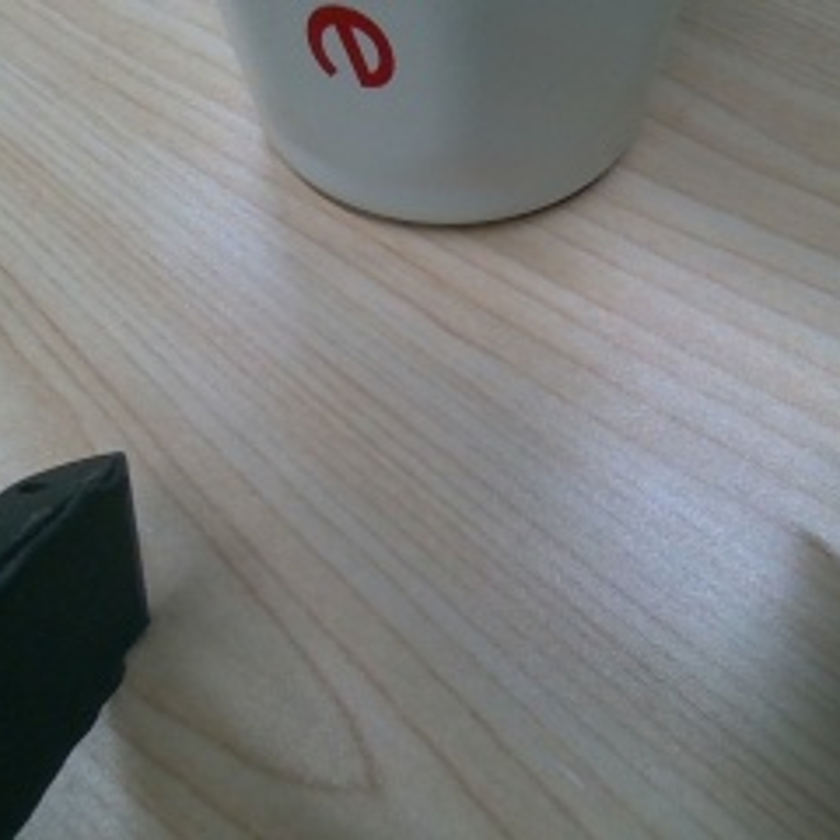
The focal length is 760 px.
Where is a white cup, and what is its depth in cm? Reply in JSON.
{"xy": [453, 106], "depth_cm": 9.7}
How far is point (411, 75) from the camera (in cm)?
9.3
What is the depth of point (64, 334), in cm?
11.1
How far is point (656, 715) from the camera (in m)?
0.088
